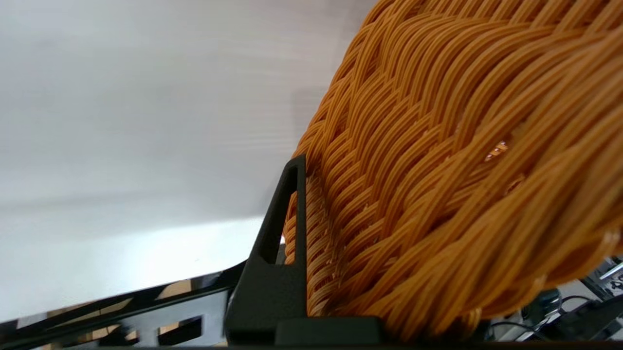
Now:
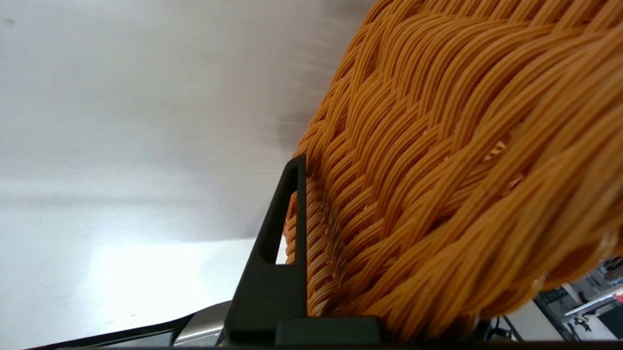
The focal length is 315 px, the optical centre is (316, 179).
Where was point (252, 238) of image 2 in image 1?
hidden
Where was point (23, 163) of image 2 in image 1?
[121, 89]
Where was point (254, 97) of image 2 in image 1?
[286, 18]
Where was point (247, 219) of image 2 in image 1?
[287, 148]
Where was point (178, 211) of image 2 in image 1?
[232, 139]
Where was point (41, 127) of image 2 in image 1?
[135, 53]
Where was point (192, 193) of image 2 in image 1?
[242, 119]
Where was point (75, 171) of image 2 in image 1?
[156, 97]
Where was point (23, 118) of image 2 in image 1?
[123, 46]
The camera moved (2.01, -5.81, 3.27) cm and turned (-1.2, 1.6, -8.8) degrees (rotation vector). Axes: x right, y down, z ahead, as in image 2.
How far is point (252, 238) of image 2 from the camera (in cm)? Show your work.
Same point in image 1: hidden, so can't triangulate
Estimated depth: about 22.2 cm
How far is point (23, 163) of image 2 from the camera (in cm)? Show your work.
Same point in image 1: (121, 89)
Lens distortion: small
With the camera's turn undone = (121, 89) rotated by (1.2, -1.6, 8.8) degrees = (124, 50)
Shift in y = 50 - 163 = -113 px
Pixels from centre = 50 - 179 = -129 px
Depth = (focal length * move down - pixels from centre * move ahead) / shift = (315 * (-5.81) - (-129) * 3.27) / (-113) = (-1830.15 - (-421.83)) / (-113) = -1408.32 / (-113) = 12.5 cm
